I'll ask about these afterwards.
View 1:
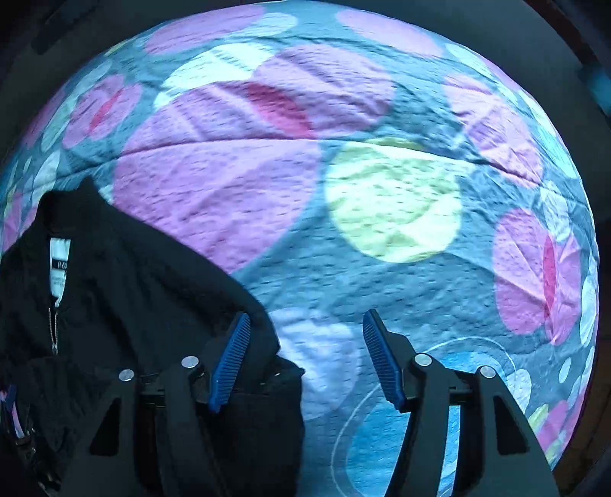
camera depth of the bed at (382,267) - 144 millimetres.
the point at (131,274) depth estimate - 131 millimetres.
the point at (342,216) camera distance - 145 millimetres.
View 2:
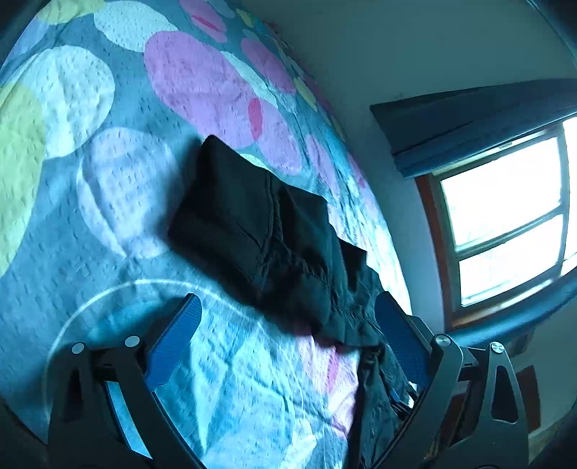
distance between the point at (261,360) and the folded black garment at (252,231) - 86 millimetres.
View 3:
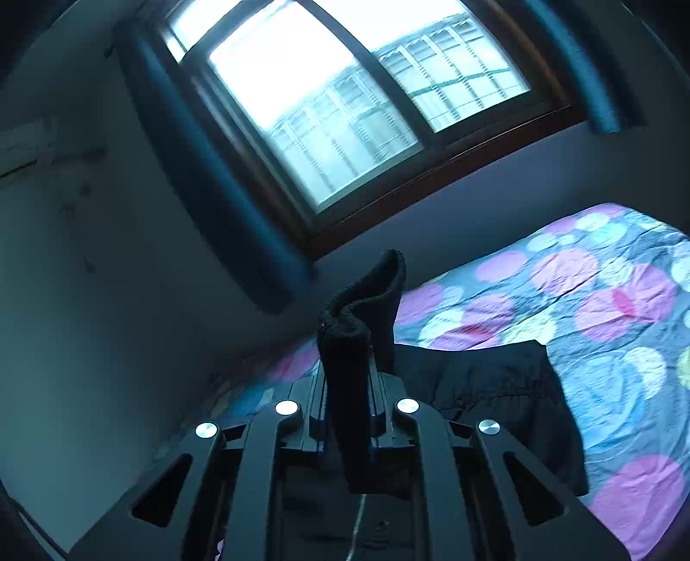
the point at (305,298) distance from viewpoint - 986 millimetres.
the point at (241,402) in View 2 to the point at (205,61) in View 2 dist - 315 millimetres.
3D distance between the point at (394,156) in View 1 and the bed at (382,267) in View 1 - 79 millimetres.
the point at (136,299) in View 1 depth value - 129 millimetres.
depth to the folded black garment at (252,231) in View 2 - 148 millimetres.
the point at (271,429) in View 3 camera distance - 64 millimetres.
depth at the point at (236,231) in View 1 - 143 millimetres.
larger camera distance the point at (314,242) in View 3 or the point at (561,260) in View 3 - The point at (314,242) in View 3.
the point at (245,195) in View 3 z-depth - 817 millimetres.
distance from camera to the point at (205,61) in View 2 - 185 millimetres.
